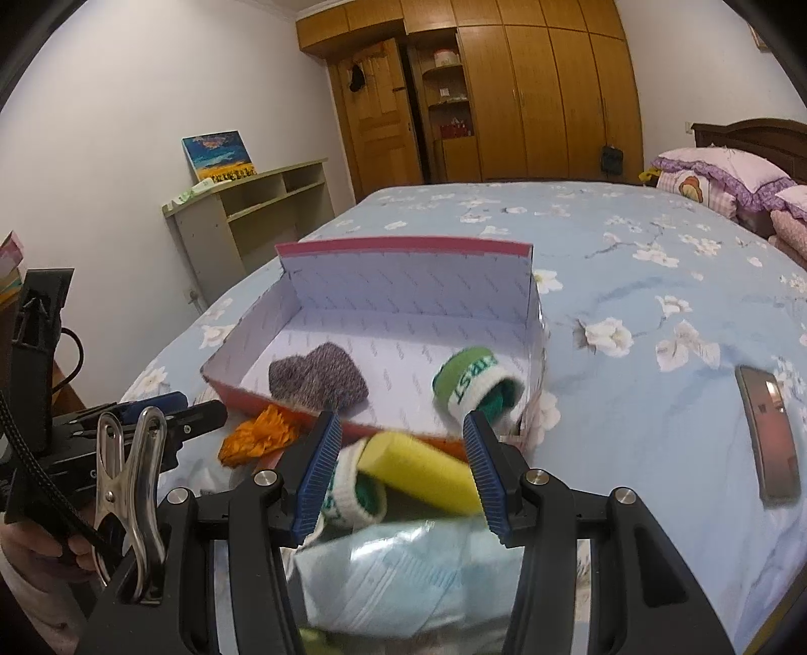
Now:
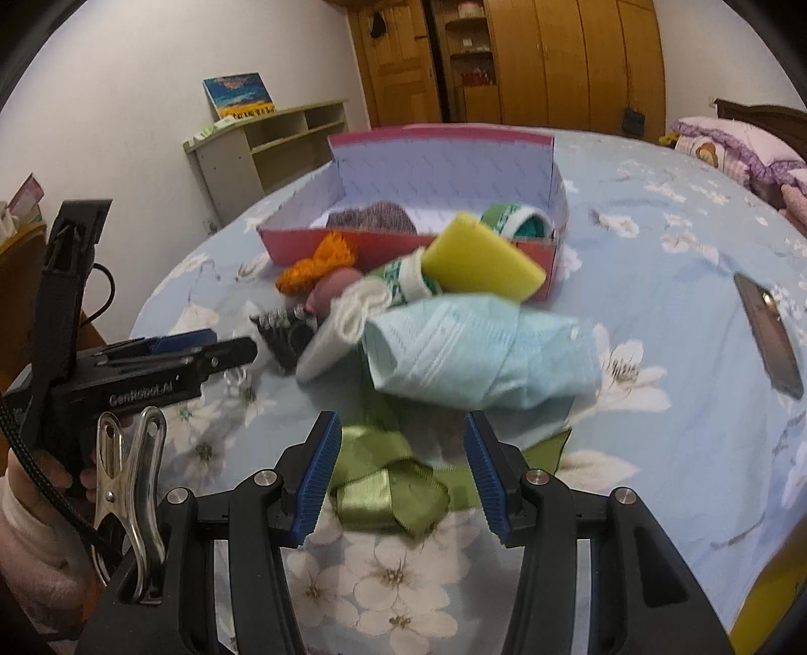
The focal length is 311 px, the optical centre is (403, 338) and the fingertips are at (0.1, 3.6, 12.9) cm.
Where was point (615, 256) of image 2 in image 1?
[603, 394]
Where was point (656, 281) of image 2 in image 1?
[650, 420]
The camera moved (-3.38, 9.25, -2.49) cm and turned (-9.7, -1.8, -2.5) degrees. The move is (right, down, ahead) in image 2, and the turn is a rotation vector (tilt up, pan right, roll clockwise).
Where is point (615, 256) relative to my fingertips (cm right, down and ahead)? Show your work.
In image 1: (603, 394)
Lens distortion: too large to triangulate
Estimated depth ≈ 23.1 cm
Right of the camera ≈ 19.5 cm
Down from the camera ≈ -7.6 cm
Offset = (right, down, depth) − fingertips = (19.5, -7.6, 23.1) − (0.1, 3.6, 12.9) = (19.4, -11.2, 10.2) cm
Would closing now pinch that exact spot? no
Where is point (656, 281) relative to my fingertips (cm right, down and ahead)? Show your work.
In image 1: (650, 420)
Lens distortion: too large to triangulate
Estimated depth ≈ 20.0 cm
Right of the camera ≈ 21.9 cm
Down from the camera ≈ -5.0 cm
Offset = (right, down, depth) − fingertips = (21.9, -5.0, 20.0) − (0.1, 3.6, 12.9) = (21.8, -8.6, 7.1) cm
Would closing now pinch that exact spot? no
